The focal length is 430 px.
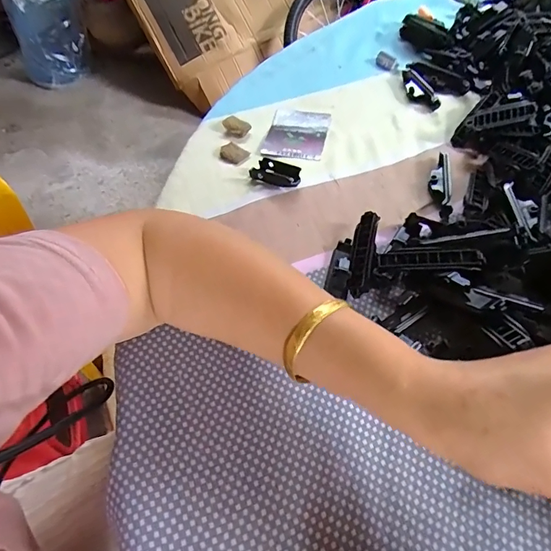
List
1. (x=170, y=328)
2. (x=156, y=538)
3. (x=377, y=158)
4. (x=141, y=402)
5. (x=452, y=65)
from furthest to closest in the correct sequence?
(x=452, y=65), (x=377, y=158), (x=170, y=328), (x=141, y=402), (x=156, y=538)

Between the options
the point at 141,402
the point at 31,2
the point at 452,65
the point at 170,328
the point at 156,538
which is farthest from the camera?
the point at 31,2

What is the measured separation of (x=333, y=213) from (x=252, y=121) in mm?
150

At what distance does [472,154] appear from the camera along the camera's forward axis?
0.456 m

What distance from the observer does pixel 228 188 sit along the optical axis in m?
0.406

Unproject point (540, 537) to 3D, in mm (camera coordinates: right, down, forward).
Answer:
(155, 153, 257)

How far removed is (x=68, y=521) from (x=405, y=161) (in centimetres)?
43.4

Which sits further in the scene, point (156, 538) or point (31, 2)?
point (31, 2)

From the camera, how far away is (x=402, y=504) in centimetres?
26.0

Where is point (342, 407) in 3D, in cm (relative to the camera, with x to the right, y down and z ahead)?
(4.4, 8.8, 28.9)

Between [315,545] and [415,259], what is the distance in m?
0.208

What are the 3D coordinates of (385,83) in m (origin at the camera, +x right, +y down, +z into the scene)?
(0.135, -0.236, 0.525)

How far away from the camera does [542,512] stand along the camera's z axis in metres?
0.264

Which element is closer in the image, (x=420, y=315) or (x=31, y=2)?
(x=420, y=315)

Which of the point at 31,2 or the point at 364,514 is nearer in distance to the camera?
the point at 364,514

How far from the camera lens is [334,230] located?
37.9 cm

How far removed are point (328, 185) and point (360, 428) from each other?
0.738 ft

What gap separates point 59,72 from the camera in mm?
2053

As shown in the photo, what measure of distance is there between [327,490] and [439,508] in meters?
0.067

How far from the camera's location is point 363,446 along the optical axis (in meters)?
0.276

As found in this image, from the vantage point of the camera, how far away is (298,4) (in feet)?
5.643

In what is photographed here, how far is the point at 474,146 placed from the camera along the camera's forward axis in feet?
1.544

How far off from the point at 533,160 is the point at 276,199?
0.777 ft
